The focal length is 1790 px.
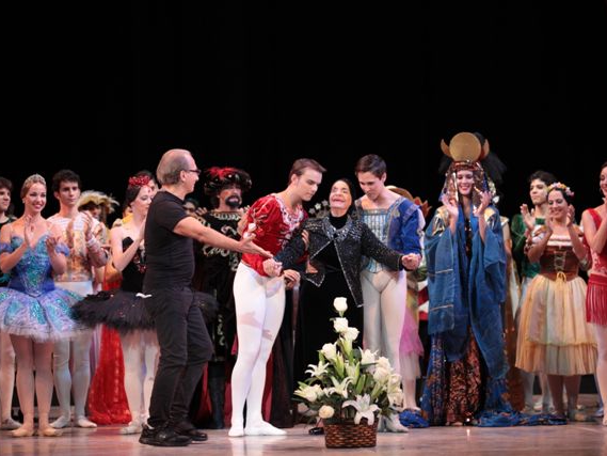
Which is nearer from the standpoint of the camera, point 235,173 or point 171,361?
point 171,361

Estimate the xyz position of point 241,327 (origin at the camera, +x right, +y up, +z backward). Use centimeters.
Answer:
(-35, -55, -1001)

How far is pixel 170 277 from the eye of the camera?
9.25 m

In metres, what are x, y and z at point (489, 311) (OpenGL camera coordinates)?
(1.15, -0.52, -11.11)

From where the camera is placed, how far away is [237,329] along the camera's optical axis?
34.4 feet

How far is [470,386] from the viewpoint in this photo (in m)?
11.1

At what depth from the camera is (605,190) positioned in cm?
1091

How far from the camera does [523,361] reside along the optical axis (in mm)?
11446

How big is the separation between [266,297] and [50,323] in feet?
4.23

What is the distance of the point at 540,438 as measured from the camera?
376 inches

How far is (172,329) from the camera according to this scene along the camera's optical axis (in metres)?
9.16

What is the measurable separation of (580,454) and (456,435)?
187 centimetres

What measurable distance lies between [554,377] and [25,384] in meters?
3.34

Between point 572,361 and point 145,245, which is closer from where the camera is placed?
point 145,245

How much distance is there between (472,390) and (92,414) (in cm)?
270

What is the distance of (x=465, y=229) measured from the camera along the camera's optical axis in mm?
11304

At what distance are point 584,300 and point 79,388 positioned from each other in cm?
327

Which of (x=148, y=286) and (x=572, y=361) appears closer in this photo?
(x=148, y=286)

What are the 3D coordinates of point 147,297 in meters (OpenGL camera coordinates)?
(-0.81, -0.36, -9.34)

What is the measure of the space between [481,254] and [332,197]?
1.24m

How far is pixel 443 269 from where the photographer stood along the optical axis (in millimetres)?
11195
